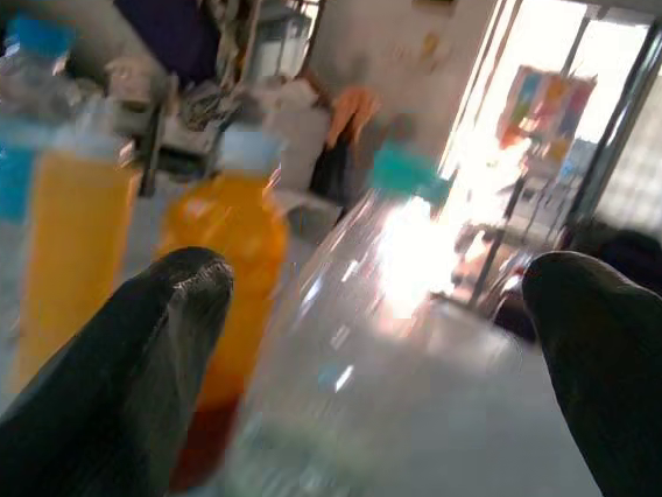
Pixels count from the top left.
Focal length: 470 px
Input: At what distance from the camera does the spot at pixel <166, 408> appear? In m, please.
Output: 0.070
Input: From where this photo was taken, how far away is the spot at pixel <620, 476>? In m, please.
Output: 0.069
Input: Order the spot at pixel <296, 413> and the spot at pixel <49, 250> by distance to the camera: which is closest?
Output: spot at pixel <296, 413>
